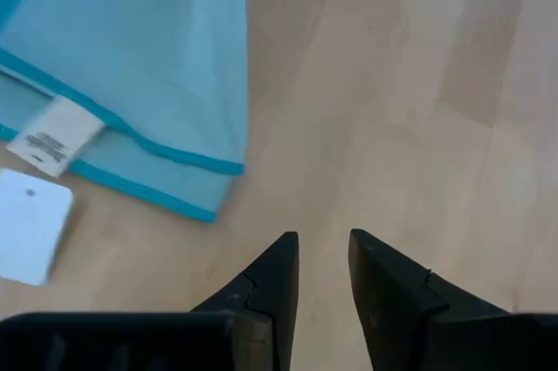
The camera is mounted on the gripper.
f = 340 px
To bring the light blue towel at <142, 59> over to the white tag at <63, 127>, does the robot need to move it down or up in the image? Answer: Down.
To line up with the light blue towel at <142, 59>, should the gripper slide right or left? Answer: Left.
Would moving the white tag at <63, 127> left or right bring it to the horizontal centre of the image? Answer: Right.
